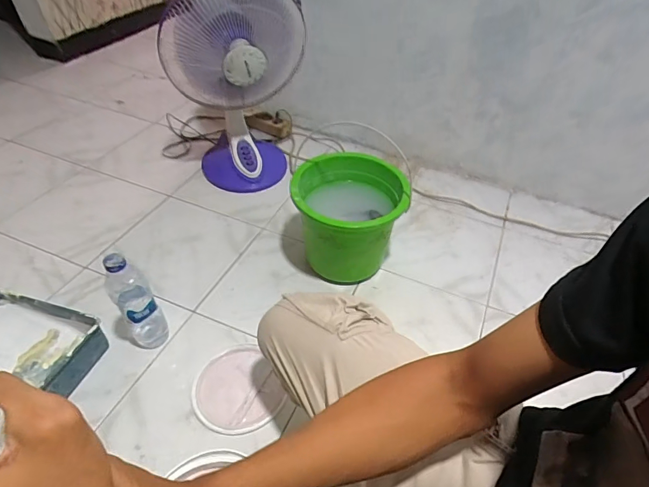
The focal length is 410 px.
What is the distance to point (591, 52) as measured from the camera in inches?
39.27

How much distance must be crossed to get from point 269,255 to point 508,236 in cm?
66.1

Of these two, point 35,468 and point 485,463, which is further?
point 485,463

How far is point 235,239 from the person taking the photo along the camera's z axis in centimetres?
110.6

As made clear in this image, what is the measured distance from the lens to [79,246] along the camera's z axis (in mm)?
1100

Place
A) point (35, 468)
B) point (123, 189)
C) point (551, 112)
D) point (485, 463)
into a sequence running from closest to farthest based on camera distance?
point (35, 468)
point (485, 463)
point (551, 112)
point (123, 189)

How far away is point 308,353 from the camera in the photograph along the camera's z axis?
21.85 inches

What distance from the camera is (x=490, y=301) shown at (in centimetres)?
94.2

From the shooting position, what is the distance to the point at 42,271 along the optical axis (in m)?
0.998

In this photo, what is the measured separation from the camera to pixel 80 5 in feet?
6.056

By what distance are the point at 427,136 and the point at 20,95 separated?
1482 mm

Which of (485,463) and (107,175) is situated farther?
(107,175)

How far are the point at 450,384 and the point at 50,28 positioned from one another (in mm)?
2099

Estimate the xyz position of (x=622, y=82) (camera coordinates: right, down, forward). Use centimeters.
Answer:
(75.4, -40.6, 99.9)

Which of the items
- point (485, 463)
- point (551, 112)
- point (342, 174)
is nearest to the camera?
point (485, 463)

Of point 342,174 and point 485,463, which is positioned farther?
point 342,174

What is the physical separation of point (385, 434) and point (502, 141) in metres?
1.123

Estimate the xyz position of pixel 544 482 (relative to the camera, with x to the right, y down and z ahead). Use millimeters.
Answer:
(187, 203, 324)

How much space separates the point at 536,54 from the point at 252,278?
95.2 centimetres

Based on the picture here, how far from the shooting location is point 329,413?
1.145 feet

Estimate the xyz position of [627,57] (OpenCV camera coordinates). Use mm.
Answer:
(743, -453, 967)

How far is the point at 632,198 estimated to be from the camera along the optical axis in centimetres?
109.8

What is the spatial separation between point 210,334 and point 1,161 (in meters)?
0.927
